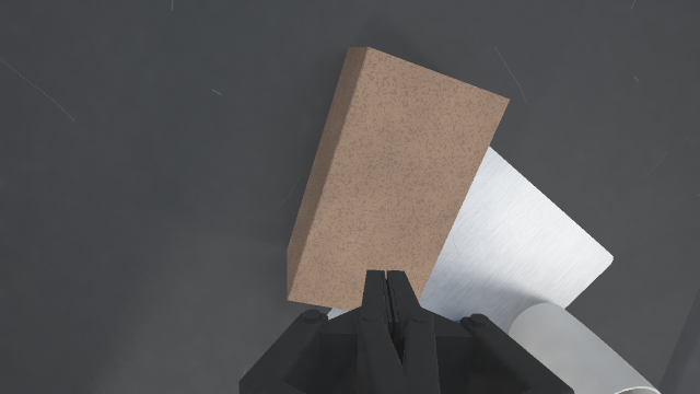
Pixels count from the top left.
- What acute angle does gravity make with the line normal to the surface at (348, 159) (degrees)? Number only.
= 0
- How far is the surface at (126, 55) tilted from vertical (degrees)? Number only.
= 90
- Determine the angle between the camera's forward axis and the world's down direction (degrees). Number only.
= 24
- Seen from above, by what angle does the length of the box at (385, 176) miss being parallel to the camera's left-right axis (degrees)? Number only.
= 72
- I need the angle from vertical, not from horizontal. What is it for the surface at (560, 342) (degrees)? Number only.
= 2
